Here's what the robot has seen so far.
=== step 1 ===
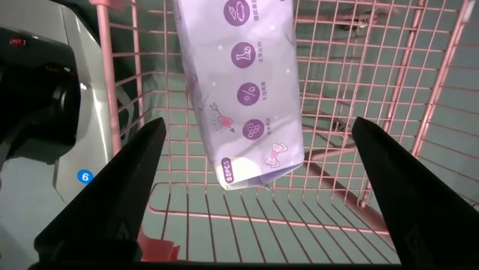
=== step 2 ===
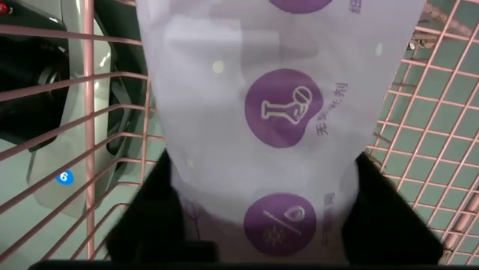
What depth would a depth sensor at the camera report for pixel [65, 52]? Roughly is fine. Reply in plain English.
About 58 centimetres.

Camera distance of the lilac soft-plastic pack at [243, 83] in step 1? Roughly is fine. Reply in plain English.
It's roughly 20 centimetres from the lens.

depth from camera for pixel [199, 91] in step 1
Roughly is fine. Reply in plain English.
The camera is 20 centimetres from pixel [199, 91] in step 1.

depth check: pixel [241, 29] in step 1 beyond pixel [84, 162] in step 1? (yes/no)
No

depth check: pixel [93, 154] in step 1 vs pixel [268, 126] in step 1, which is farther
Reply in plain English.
Pixel [93, 154] in step 1 sits farther back.

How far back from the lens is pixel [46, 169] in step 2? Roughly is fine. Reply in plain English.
61 centimetres or so.

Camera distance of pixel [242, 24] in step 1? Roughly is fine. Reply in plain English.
Pixel [242, 24] in step 1 sits about 19 centimetres away.

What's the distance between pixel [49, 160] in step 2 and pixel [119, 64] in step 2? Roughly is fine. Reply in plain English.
That's roughly 29 centimetres.

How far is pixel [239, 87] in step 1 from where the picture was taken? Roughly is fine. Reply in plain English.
That's 20 centimetres.

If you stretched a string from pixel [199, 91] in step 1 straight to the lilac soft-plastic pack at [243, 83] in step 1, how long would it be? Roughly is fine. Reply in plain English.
Roughly 4 centimetres in a straight line.

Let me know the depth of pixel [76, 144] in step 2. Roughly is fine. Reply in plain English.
The depth is 58 centimetres.

